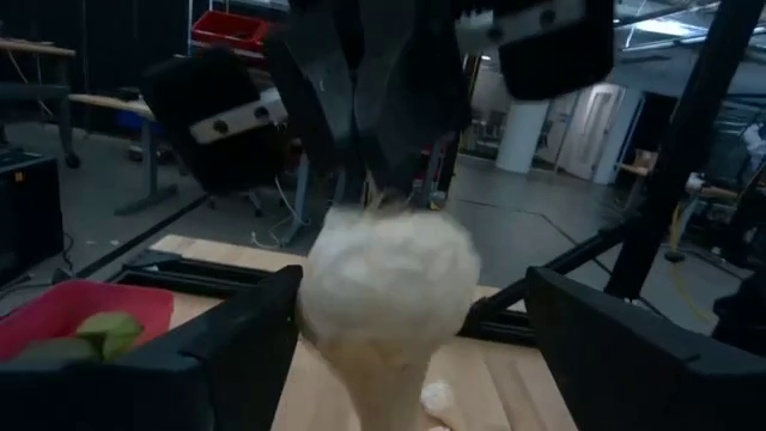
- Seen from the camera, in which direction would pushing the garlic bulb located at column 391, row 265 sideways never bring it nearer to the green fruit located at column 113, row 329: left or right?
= right
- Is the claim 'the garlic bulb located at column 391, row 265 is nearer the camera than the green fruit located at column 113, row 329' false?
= no
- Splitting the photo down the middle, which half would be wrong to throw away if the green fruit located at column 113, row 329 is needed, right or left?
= left
